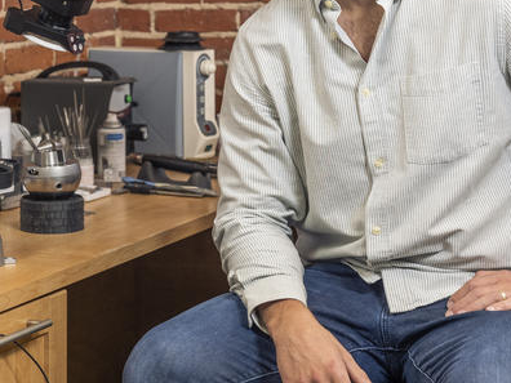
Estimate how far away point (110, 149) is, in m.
2.900
